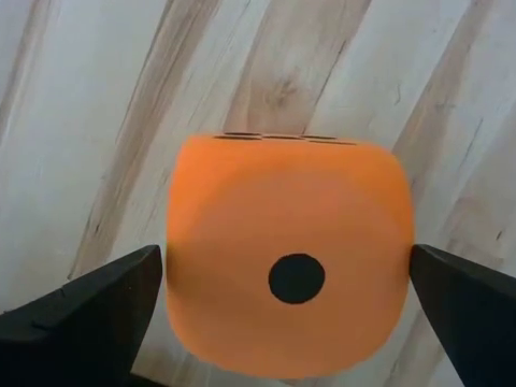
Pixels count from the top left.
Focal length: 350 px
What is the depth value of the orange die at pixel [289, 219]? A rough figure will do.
The camera depth at the orange die is 10 centimetres.
